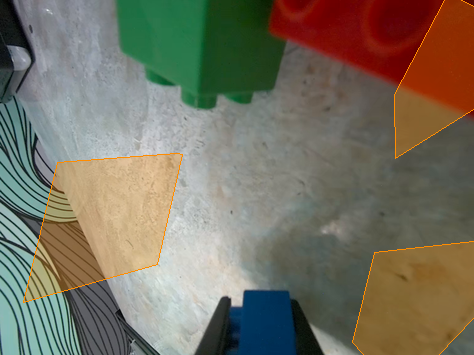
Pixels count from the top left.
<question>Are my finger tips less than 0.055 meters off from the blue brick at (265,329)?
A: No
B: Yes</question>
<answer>B</answer>
